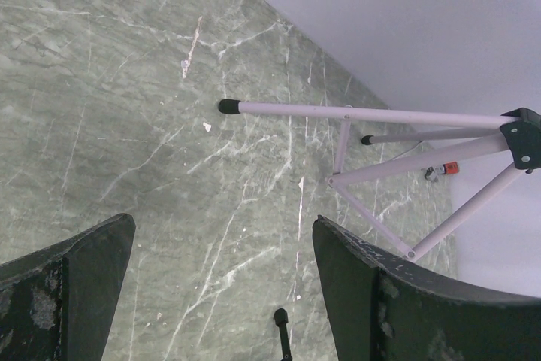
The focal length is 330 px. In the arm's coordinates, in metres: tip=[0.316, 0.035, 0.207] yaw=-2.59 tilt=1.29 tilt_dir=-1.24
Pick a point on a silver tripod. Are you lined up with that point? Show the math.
Silver tripod: at (515, 131)
Going straight down, the gripper lands at: (97, 254)
Offset right in the image ≈ 0.292 m
Offset up in the image ≈ 0.115 m
Image right, in the arm's axes = (cos(yaw), sin(yaw)) = (cos(-2.59), sin(-2.59)) = (-0.852, -0.524)
Image up, in the arm's axes = (-sin(yaw), cos(yaw)) = (0.524, -0.852)
Move = offset right × image right + offset up × image up = 0.292 × (-0.852, -0.524) + 0.115 × (0.524, -0.852) = (-0.189, -0.251) m
New position = tip + move = (0.316, 0.035) + (-0.189, -0.251) = (0.127, -0.216) m
Distance to move = √((-0.189)² + (-0.251)²) = 0.314 m
Lined up (within 0.02 m)? 0.314 ≥ 0.02, so no
